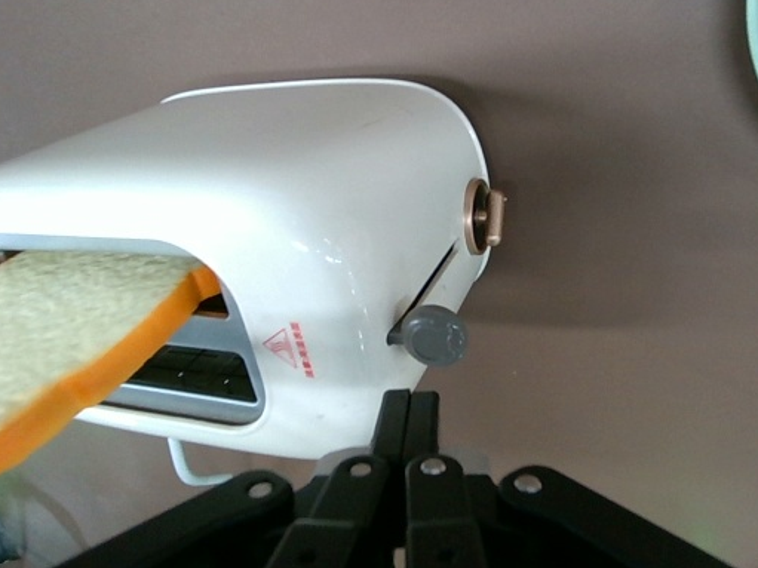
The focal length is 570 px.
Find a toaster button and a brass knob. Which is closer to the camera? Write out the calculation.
Toaster button: pixel (435, 335), depth ≈ 20.1 cm
Brass knob: pixel (488, 217), depth ≈ 29.3 cm
Compare the depths: 20.1 < 29.3
Answer: toaster button
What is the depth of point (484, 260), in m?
0.328
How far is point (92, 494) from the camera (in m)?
0.643
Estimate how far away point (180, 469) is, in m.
0.379
